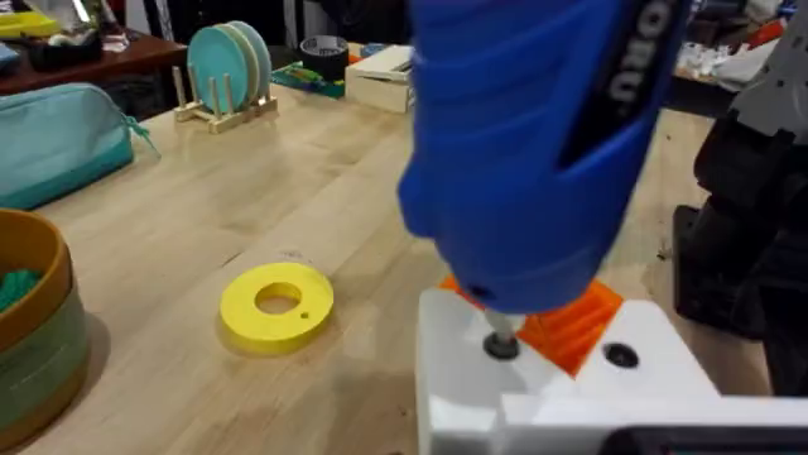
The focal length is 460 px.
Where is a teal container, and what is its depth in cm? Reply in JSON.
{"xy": [57, 140], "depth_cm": 48.9}
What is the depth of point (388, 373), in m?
0.336
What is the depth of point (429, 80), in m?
0.092
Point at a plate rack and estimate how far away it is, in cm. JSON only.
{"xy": [222, 123], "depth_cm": 65.1}
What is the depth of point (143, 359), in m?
0.335
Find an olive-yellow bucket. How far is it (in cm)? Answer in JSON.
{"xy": [32, 341], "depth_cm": 25.1}
